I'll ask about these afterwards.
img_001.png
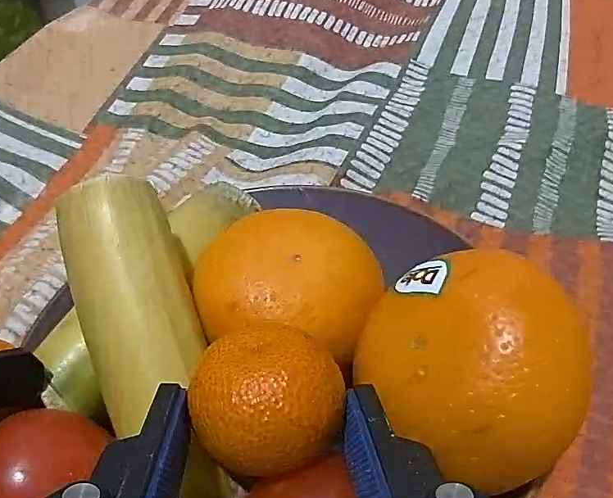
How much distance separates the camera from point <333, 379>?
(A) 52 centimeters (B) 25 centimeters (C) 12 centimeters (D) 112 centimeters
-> C
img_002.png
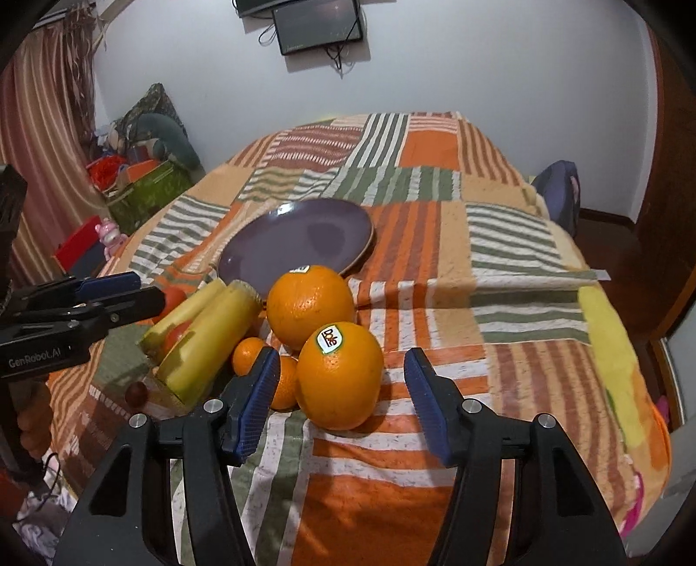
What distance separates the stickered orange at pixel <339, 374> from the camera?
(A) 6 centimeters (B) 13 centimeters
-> B
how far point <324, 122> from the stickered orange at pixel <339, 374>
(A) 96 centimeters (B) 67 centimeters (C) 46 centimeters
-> B
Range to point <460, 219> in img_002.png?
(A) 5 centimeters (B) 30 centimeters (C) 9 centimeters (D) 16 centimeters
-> B
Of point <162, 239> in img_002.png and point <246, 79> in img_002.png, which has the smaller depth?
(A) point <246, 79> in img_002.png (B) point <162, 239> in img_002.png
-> B
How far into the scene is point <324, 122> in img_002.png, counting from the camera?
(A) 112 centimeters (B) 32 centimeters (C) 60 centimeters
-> C
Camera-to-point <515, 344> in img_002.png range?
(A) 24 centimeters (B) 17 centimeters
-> B
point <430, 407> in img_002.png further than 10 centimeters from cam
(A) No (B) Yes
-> A
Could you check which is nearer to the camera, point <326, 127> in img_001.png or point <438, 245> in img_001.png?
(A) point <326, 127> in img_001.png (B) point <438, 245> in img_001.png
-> B
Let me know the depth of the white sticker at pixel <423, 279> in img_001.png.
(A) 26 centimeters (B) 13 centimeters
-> B
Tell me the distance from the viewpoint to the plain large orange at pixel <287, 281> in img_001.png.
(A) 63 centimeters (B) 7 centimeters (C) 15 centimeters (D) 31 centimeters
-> C
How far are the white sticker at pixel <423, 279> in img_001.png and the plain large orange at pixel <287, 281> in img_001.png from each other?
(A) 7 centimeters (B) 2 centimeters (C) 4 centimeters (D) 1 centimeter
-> C
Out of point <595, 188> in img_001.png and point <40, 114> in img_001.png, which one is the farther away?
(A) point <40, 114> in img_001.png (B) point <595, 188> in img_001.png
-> A
